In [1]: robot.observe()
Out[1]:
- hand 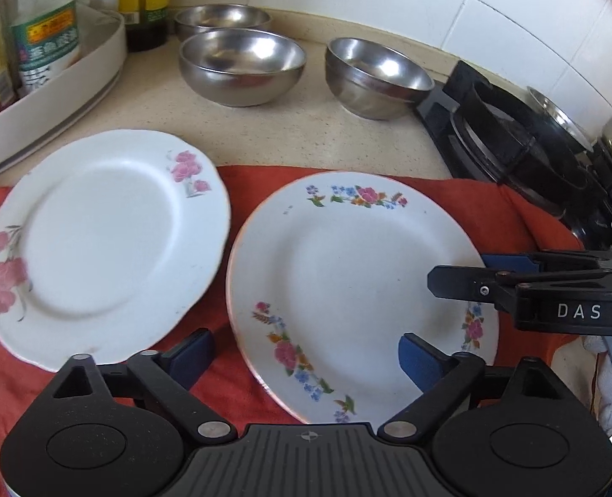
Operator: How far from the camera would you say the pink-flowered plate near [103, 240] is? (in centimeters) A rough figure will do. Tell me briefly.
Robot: Roughly 16 centimetres from the viewpoint.
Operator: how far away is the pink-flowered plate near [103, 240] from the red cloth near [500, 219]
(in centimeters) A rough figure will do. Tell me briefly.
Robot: Around 31 centimetres.
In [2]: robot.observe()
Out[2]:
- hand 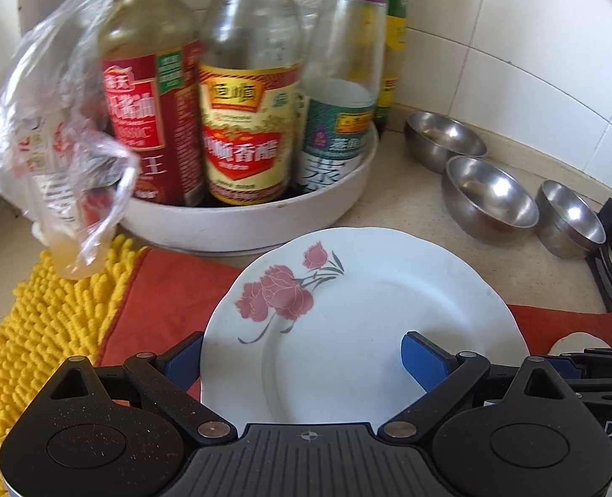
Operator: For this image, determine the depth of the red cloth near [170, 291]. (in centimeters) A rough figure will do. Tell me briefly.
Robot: 20 centimetres.
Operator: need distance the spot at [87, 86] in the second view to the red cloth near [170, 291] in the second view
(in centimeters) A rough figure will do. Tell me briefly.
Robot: Approximately 15 centimetres.
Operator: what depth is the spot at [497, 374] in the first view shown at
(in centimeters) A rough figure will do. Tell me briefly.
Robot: Close to 8 centimetres.
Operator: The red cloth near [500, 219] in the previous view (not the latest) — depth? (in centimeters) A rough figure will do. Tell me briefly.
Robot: I'd estimate 25 centimetres.
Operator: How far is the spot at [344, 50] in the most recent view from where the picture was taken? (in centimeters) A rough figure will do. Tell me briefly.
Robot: The spot at [344, 50] in the most recent view sits about 18 centimetres away.
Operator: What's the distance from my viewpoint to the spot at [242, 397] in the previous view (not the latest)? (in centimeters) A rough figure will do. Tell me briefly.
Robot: It's about 14 centimetres away.
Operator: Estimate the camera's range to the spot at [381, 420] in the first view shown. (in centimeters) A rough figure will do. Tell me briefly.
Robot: The depth is 14 centimetres.
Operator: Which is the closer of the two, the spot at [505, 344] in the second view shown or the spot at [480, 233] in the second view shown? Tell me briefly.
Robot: It looks like the spot at [505, 344] in the second view shown is nearer.
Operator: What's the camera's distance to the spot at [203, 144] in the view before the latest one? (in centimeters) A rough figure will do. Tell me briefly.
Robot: Roughly 23 centimetres.
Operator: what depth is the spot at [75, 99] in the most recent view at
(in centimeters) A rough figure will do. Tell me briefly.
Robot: 14 centimetres from the camera.
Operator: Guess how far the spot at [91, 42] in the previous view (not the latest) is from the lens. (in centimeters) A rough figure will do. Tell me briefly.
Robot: About 22 centimetres from the camera.
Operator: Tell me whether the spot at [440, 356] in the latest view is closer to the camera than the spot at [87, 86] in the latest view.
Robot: yes
